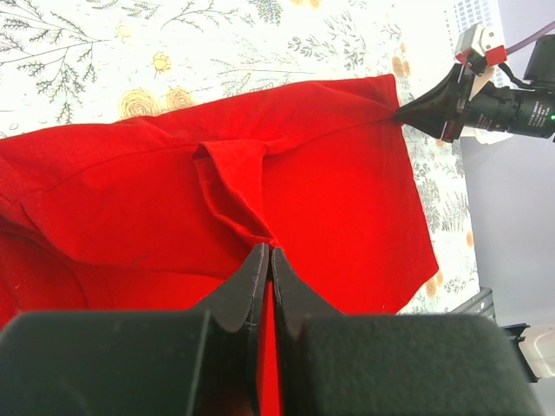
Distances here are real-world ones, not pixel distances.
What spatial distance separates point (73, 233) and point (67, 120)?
0.094 metres

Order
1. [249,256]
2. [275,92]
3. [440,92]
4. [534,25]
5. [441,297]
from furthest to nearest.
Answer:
[534,25] → [441,297] → [440,92] → [275,92] → [249,256]

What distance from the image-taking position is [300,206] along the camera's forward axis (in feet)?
1.360

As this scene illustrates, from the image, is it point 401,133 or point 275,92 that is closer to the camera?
point 275,92

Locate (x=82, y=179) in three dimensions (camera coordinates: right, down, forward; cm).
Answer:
(-13.1, -2.2, 23.5)

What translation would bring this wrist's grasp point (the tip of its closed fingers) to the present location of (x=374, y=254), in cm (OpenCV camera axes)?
(15.5, 4.6, 35.5)

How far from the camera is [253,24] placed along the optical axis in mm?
398

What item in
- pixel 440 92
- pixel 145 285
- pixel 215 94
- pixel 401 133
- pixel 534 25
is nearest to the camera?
pixel 145 285

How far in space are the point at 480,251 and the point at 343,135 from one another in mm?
541

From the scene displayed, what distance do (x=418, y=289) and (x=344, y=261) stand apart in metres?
0.206

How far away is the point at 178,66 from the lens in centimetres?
32.9

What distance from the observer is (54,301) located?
0.241 metres

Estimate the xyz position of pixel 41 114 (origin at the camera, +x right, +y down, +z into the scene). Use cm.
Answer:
(-17.2, -7.2, 25.2)

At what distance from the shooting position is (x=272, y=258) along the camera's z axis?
0.123m

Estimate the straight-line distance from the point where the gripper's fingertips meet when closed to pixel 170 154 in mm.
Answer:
160

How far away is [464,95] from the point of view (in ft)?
1.443

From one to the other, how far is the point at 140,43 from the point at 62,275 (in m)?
0.211

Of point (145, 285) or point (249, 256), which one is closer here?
point (249, 256)

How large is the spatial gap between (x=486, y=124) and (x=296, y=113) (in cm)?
26.9

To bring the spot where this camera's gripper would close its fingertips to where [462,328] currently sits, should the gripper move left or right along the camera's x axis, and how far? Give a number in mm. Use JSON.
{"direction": "right", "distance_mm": 20}

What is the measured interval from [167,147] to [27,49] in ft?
0.401

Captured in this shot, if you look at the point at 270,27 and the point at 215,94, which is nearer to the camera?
the point at 215,94

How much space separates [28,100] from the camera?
247 millimetres

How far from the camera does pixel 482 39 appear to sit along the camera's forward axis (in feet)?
1.282

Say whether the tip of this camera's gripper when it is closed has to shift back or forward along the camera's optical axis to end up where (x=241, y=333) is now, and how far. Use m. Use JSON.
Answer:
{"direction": "back", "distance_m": 0.107}

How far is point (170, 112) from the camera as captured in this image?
31.2 cm

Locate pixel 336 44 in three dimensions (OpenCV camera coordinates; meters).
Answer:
(0.098, -0.246, 0.500)
